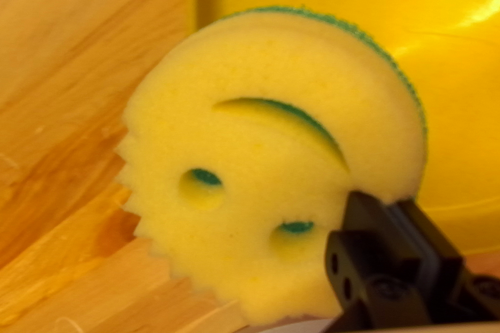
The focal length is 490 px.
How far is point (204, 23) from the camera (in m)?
0.22
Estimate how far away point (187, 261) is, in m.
0.17
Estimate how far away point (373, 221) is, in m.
0.13
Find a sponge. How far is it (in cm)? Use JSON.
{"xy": [273, 115], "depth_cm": 14.0}
